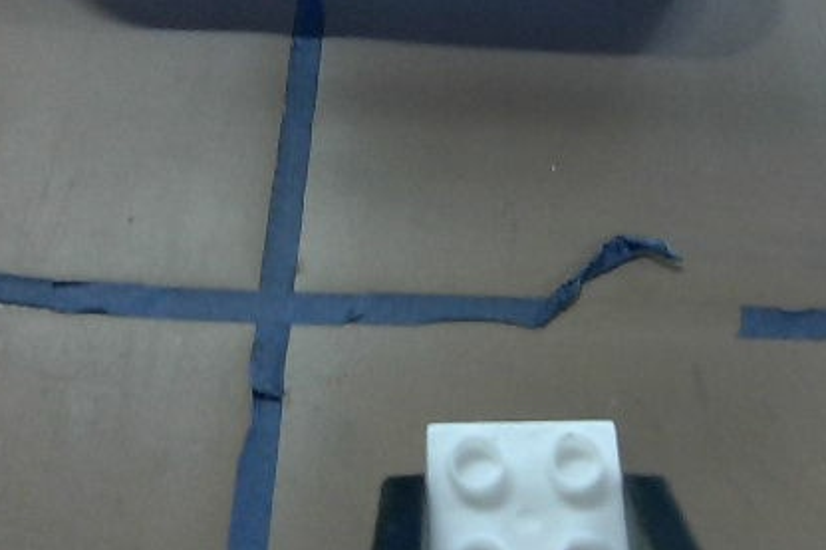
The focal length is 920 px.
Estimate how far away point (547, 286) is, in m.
0.290
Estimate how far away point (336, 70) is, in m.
0.332
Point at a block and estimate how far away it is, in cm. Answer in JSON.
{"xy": [525, 501], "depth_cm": 14.4}
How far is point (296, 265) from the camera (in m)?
0.291
